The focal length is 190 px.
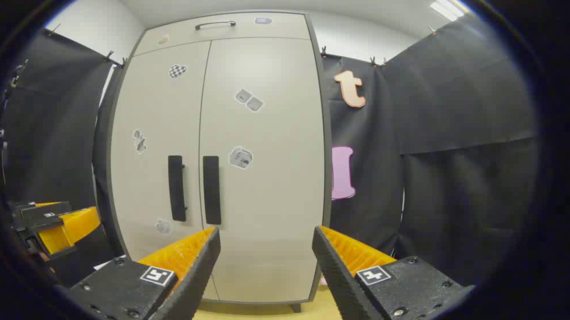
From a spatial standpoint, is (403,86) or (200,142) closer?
(200,142)

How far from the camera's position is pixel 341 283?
0.08m

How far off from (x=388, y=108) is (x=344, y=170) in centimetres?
55.0

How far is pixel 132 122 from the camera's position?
311 millimetres

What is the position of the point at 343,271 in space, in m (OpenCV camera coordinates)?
(0.035, 0.070, 0.082)

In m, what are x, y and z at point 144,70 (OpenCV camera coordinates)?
(-0.358, -0.273, 0.317)

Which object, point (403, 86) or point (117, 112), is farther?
point (403, 86)

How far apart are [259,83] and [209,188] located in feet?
0.88

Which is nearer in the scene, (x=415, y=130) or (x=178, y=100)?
(x=178, y=100)

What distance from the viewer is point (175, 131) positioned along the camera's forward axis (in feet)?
1.10

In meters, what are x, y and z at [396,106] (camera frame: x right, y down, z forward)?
(0.719, -0.379, 0.958)

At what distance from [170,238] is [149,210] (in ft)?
0.30

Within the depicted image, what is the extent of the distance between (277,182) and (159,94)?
14.06 inches

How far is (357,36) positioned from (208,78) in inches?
52.55

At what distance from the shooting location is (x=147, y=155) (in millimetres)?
322

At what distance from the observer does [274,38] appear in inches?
14.74

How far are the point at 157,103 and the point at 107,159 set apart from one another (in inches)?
8.32

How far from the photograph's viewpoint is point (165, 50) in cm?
33.0

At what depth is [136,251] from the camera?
12.37 inches

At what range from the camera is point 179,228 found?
33.7 cm

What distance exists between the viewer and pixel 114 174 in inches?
11.80
